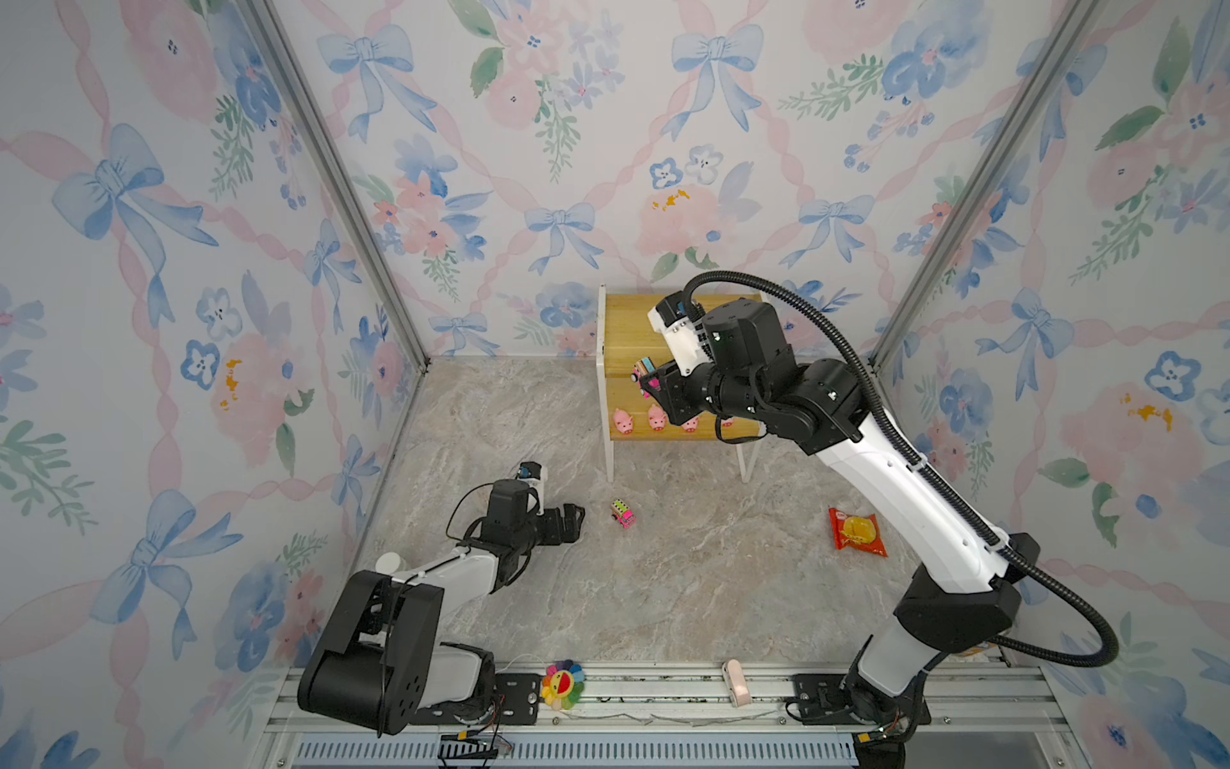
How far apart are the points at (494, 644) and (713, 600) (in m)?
0.388
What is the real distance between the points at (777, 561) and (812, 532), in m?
0.101
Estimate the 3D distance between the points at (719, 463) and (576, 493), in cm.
31.4
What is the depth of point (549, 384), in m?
1.181
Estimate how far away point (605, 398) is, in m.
0.786
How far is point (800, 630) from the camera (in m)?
0.825
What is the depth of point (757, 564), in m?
0.898
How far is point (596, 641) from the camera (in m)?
0.816
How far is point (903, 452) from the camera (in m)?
0.431
